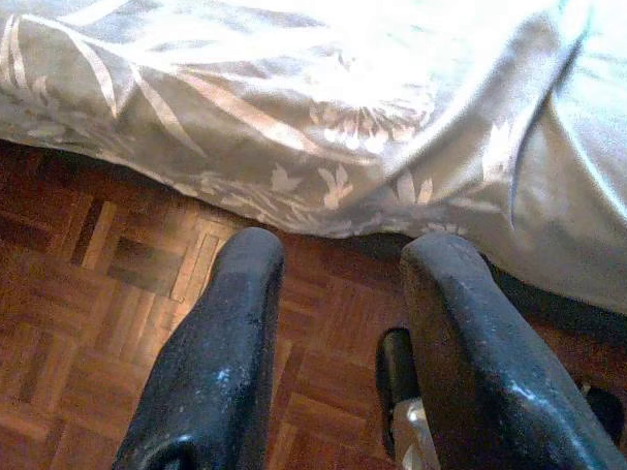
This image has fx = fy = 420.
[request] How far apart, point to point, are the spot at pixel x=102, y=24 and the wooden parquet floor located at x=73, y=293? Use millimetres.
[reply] 570mm
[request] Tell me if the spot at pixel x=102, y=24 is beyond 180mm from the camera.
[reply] yes
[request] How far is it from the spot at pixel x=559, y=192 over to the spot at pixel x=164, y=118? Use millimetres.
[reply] 292mm
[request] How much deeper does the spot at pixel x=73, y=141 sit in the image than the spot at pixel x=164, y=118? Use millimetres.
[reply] 115mm
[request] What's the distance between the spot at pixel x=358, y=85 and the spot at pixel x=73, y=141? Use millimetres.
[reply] 325mm
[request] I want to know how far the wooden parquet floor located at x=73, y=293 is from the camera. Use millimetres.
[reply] 738mm
